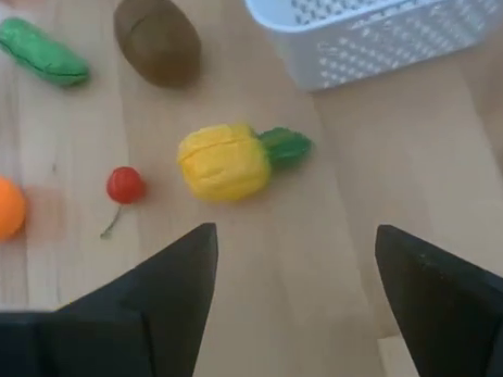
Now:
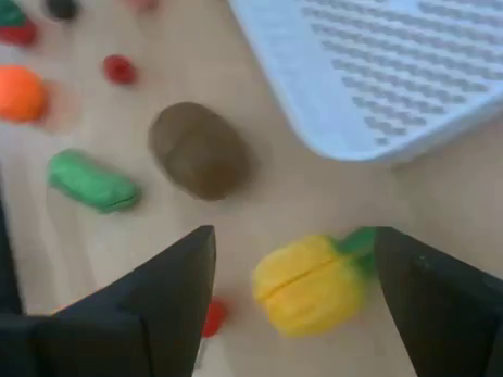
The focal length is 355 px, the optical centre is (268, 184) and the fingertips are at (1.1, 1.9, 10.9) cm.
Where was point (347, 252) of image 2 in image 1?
[259, 138]
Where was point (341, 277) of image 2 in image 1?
[251, 154]
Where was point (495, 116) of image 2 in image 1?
[402, 66]
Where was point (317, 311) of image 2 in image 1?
[225, 173]
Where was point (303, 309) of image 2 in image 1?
[214, 170]
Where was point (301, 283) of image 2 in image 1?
[216, 149]
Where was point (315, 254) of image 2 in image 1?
[234, 133]
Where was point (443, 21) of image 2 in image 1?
out of view
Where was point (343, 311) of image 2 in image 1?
[248, 180]
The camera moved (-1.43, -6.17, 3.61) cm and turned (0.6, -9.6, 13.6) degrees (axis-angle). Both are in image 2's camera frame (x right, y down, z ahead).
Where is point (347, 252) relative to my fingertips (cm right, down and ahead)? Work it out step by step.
In image 1: (259, 138)
Lens distortion: small
With the camera's turn undone = (259, 138) rotated by (-0.6, 9.6, -13.6) degrees = (308, 138)
Disparity in y = 138 - 252 = -114 px
Pixels from centre = 138 - 184 = -46 px
Depth = (focal length × move down - pixels from centre × move ahead) / disparity = (355 × (-6.17) - (-46) × 3.61) / (-114) = (-2190.35 - (-166.06)) / (-114) = -2024.29 / (-114) = 17.8 cm
Right of the camera = (x - centre x) × depth / focal length = (347 - 268) × 17.8 / 355 = 4.0 cm
Down from the camera = (y - centre y) × depth / focal length = (252 - 184) × 17.8 / 355 = 3.4 cm
From the fingertips = (right, down, depth) - fingertips = (4.0, 3.4, 17.8) - (1.1, 1.9, 10.9) = (2.9, 1.5, 6.9) cm
Between the fingers? no
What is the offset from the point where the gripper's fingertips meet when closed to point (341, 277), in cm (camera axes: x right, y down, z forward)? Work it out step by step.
In image 1: (251, 154)
Lens distortion: small
With the camera's turn undone = (251, 154) rotated by (-0.6, 9.6, -13.6) degrees = (304, 155)
Disparity in y = 155 - 277 = -122 px
Pixels from centre = 155 - 184 = -29 px
Depth = (focal length × move down - pixels from centre × move ahead) / disparity = (355 × (-6.17) - (-29) × 3.61) / (-122) = (-2190.35 - (-104.69)) / (-122) = -2085.66 / (-122) = 17.1 cm
Right of the camera = (x - centre x) × depth / focal length = (341 - 268) × 17.1 / 355 = 3.5 cm
Down from the camera = (y - centre y) × depth / focal length = (277 - 184) × 17.1 / 355 = 4.5 cm
From the fingertips = (right, down, depth) - fingertips = (3.5, 4.5, 17.1) - (1.1, 1.9, 10.9) = (2.4, 2.6, 6.2) cm
Between the fingers? no
